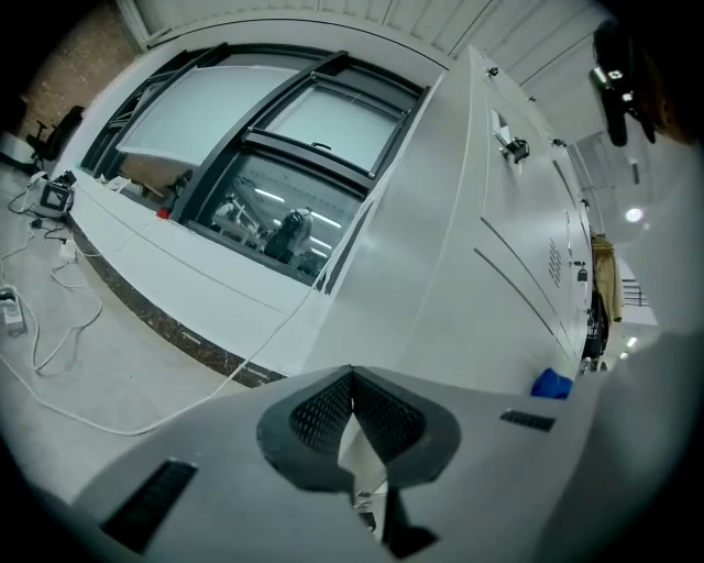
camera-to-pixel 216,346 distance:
425mm
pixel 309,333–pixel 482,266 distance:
466mm
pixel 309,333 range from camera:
483mm
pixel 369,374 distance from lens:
98mm
